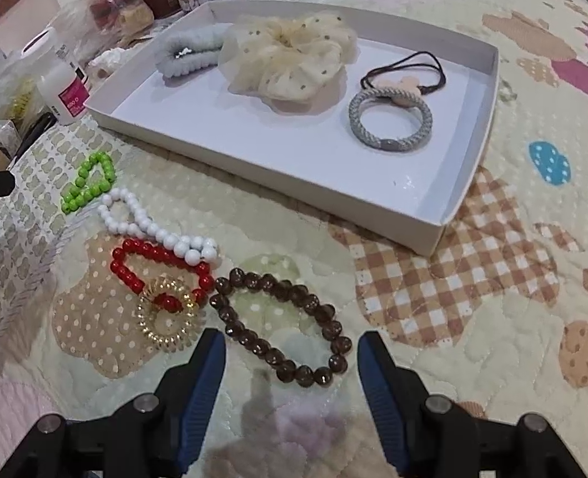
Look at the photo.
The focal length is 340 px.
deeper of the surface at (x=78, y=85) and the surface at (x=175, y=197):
surface at (x=78, y=85)
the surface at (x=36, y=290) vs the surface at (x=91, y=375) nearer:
surface at (x=91, y=375)
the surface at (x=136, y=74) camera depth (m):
0.313
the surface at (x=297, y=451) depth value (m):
0.145
